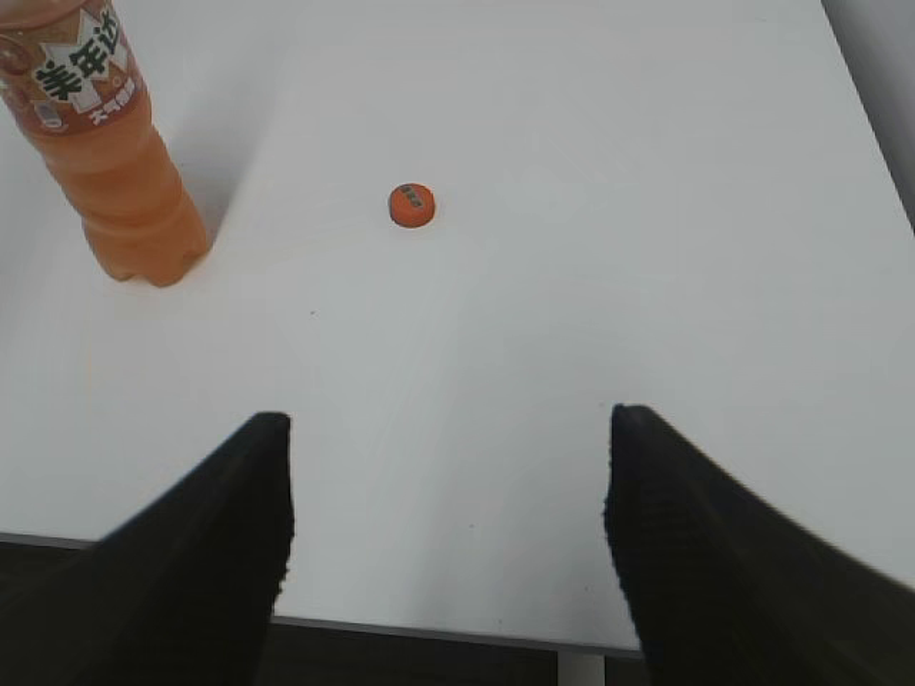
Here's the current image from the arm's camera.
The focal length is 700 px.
Looking at the gripper, is the bottle at (75, 93) off to its left or its right?
Answer:
left
What's the approach-axis offset to the bottle at (75, 93) from the fingertips? I need it in cm. Leave out the unit.
Answer:
23
Looking at the wrist camera feed, what's the up/down separation between the bottle at (75, 93) and the gripper's pointing line? I need it in cm.
Answer:
up: 3
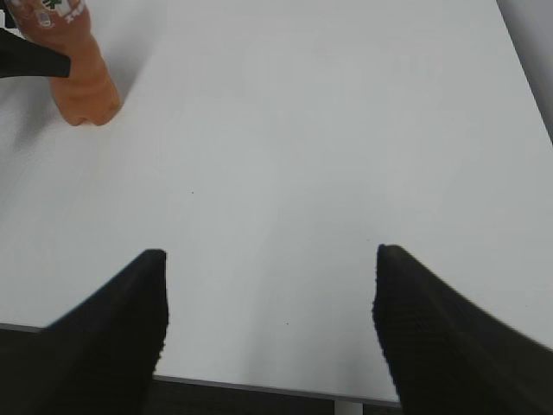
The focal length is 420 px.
Looking at the gripper, is the bottle at (56, 25) off to its left or its right?
Answer:
left
What's the approach-axis offset to the bottle at (56, 25) from the fingertips? I need it in cm. Leave out the unit.
Answer:
25
Looking at the wrist camera feed, what's the up/down separation between the bottle at (56, 25) and the gripper's pointing line? I need it in cm.
Answer:
up: 5
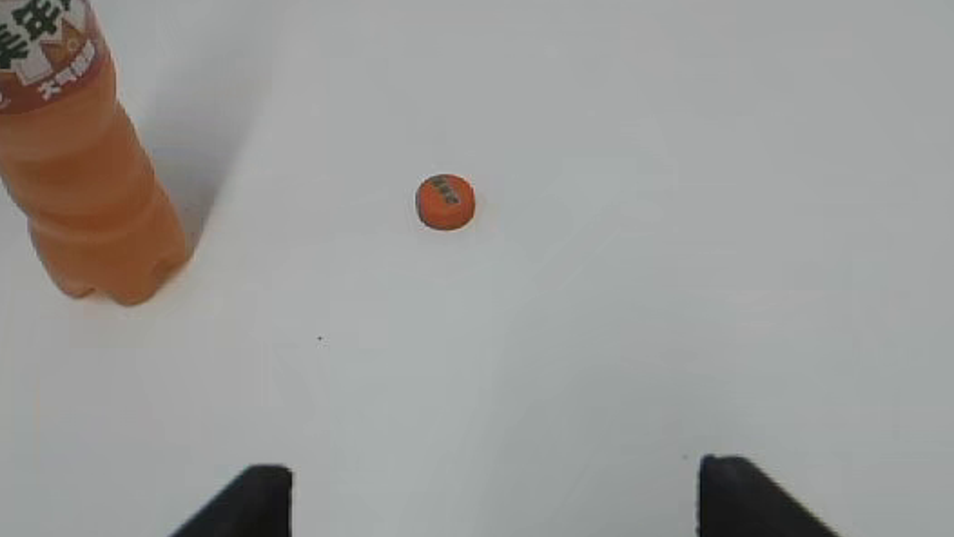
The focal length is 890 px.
Looking at the gripper, is the bottle at (19, 58) off to its left or its right?
Answer:
left
What's the approach-axis offset to the bottle at (19, 58) from the fingertips? I need it in cm. Leave out the unit.
Answer:
23
Looking at the wrist camera feed, what's the up/down separation between the bottle at (19, 58) and the gripper's pointing line? I need it in cm.
Answer:
up: 3
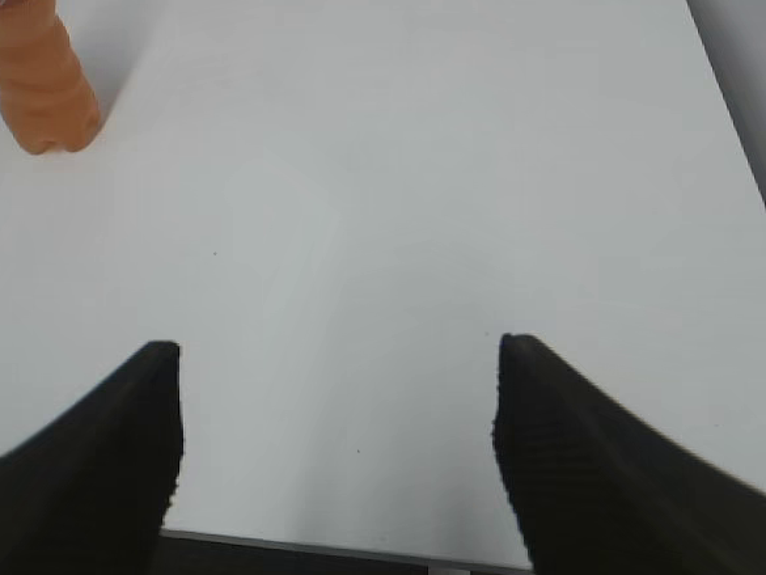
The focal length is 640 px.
Looking at the gripper, is the bottle at (1, 3) off to its left or its right?
Answer:
left
What's the approach-axis offset to the bottle at (1, 3) from the fingertips? I need it in cm. Leave out the unit.
Answer:
25
Looking at the wrist camera feed, what's the up/down separation between the bottle at (1, 3) and the gripper's pointing line? I need it in cm.
Answer:
up: 5
